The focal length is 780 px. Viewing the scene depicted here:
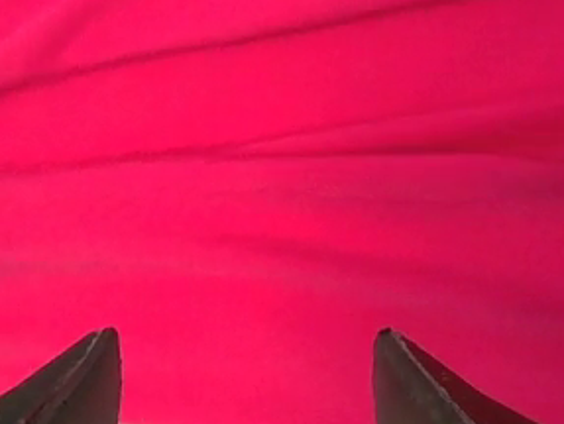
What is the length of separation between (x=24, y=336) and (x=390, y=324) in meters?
0.171

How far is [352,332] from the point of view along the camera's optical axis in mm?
237

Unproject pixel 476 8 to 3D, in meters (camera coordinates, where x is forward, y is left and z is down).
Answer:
(0.204, -0.050, -0.052)

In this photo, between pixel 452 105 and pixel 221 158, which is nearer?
pixel 452 105

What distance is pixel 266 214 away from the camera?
24.7cm

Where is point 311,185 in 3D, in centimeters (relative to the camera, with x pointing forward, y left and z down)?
(23.7, -0.9, -0.8)

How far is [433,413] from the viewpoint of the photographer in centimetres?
10.1

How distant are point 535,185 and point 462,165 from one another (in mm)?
20

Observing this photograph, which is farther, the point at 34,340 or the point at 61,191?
the point at 34,340

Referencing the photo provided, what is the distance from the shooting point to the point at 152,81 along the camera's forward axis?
0.867 ft

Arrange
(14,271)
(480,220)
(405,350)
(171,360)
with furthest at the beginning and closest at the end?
(14,271) → (171,360) → (480,220) → (405,350)

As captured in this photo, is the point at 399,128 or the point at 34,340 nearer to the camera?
the point at 399,128

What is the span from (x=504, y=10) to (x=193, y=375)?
159 millimetres

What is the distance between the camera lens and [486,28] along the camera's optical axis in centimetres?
20.3

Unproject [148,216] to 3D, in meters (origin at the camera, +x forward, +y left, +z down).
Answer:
(0.274, 0.048, 0.002)

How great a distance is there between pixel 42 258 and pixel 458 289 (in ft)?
0.561

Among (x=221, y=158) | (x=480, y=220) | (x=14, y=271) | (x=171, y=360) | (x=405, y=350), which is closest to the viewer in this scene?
(x=405, y=350)

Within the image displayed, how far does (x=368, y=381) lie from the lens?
23.6 cm

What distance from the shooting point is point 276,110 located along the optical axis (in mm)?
241

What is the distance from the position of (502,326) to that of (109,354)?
12.1cm

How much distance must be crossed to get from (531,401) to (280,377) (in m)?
0.081

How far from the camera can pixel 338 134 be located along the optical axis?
0.753 ft

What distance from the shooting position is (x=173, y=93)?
0.260 m
